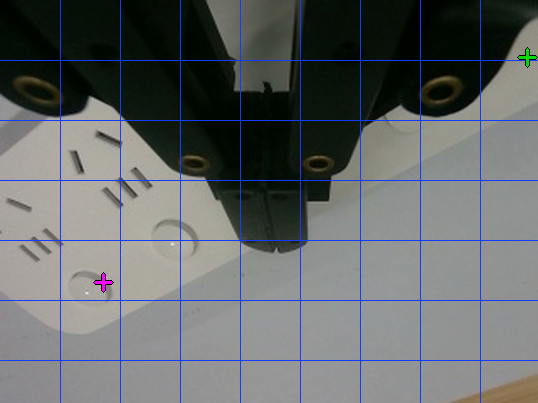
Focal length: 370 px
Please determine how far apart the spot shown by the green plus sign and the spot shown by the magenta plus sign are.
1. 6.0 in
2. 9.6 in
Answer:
1. 6.0 in
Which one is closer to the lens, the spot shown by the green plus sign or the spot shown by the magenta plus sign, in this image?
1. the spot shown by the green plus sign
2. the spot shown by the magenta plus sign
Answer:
1. the spot shown by the green plus sign
